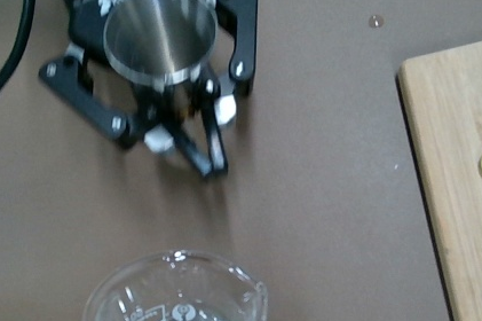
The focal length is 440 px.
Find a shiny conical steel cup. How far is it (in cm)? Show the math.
Pixel: (160, 31)
Opposite edges: (104, 51), (216, 20)
Size in the image = sqrt((216 - 104)^2 + (51 - 20)^2) = 116 px
Physical size ≈ 5.0 cm
Depth = focal length * physical size / size in the image = 440 * 5.0 / 116 = 19.0 cm
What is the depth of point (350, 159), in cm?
30.4
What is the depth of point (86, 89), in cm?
22.5
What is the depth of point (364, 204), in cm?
29.9
